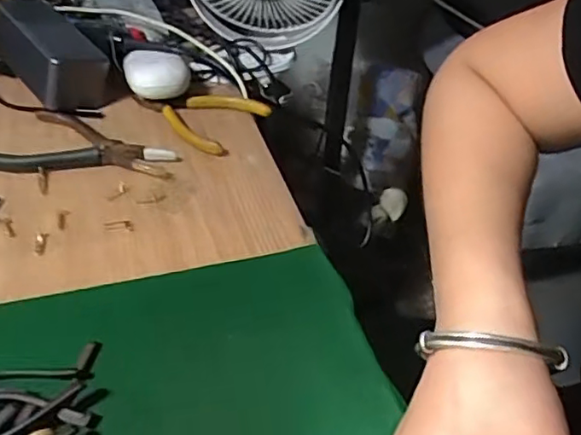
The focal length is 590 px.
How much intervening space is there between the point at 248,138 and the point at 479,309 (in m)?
0.300

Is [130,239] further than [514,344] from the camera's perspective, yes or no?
Yes

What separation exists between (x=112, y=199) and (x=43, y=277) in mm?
81

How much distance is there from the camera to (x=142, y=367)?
1.076ft

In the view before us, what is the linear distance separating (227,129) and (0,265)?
0.703 ft

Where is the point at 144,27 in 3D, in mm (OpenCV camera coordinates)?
(-153, -199, 604)

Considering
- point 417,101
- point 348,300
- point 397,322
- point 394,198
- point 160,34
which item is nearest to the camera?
point 348,300

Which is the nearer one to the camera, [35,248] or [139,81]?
[35,248]

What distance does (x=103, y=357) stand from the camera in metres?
0.328

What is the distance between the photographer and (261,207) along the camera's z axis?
16.89 inches

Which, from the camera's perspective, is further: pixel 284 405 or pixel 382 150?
pixel 382 150

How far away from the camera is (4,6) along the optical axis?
519mm

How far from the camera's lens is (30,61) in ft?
1.650

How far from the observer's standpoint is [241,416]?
0.309 m

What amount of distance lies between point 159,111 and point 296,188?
0.896 metres

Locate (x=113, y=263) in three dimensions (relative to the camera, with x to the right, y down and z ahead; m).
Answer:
(-0.114, 0.029, 0.384)

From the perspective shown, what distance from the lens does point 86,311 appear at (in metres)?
0.354

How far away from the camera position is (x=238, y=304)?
361 mm

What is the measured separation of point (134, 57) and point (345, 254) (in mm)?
941

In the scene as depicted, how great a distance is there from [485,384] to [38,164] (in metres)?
0.361

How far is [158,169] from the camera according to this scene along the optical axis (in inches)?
17.76

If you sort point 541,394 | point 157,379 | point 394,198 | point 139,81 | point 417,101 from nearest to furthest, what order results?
point 541,394 < point 157,379 < point 139,81 < point 394,198 < point 417,101

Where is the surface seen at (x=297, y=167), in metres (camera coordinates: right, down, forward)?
(0.017, -0.123, 1.435)
